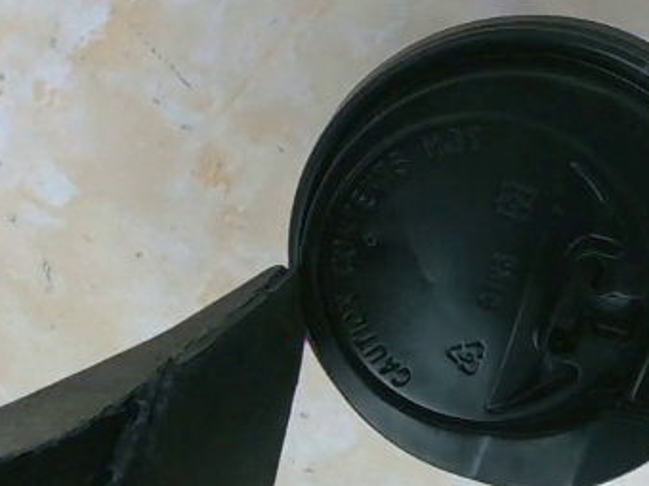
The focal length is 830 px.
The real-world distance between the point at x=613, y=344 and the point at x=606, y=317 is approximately 5 millimeters.
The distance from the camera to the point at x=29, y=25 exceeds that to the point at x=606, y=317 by 132 millimeters.
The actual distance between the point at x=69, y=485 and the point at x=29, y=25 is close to 223 millimeters.
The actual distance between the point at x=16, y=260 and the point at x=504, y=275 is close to 208 millimeters.
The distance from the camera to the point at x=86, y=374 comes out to 108 millimeters.
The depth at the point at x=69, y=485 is 82 millimeters.
